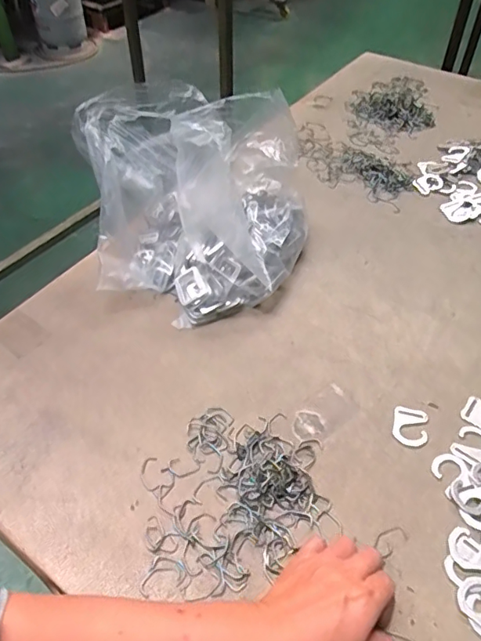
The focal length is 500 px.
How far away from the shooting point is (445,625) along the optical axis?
402 mm

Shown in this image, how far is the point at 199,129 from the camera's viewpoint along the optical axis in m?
0.600

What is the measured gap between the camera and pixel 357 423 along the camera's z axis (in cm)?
52.6

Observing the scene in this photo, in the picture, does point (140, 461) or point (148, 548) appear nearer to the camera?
point (148, 548)

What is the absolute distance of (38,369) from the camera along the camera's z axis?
1.910ft

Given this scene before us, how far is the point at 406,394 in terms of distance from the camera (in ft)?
1.814

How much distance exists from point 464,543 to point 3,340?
54.1 centimetres

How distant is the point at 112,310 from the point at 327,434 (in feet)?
1.040

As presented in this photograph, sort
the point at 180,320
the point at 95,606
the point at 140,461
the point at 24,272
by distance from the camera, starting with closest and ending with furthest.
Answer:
the point at 95,606
the point at 140,461
the point at 180,320
the point at 24,272

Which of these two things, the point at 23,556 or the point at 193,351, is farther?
the point at 193,351

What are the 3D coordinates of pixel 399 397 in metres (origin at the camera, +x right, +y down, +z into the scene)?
(0.176, 0.085, 0.550)

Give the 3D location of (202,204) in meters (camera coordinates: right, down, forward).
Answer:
(-0.049, -0.150, 0.643)

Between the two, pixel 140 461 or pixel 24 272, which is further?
pixel 24 272

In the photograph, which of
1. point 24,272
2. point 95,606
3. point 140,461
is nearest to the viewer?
point 95,606

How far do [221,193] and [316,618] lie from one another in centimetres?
47.5

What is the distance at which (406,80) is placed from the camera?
1.144 meters

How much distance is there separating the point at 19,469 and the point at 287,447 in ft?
0.876

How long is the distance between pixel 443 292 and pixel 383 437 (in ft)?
0.792

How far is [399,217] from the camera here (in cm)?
77.9

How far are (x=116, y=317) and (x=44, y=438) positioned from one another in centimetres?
18.5

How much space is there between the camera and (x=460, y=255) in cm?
71.1

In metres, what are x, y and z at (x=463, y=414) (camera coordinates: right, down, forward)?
(0.239, 0.101, 0.533)

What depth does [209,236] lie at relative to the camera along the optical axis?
653mm
